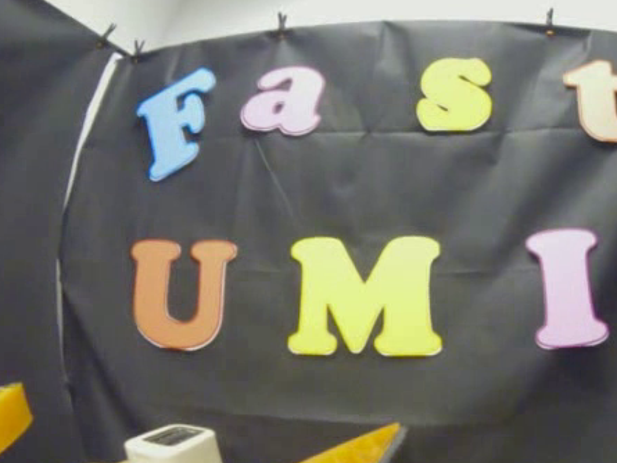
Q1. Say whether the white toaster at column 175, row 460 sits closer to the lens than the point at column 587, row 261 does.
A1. yes

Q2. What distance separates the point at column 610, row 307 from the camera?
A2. Close to 81.3 centimeters.

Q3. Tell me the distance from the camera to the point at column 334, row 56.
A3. 128.9 centimeters or so.

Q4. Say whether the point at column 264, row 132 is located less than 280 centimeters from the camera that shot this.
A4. yes

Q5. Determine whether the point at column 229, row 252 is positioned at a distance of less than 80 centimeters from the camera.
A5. no

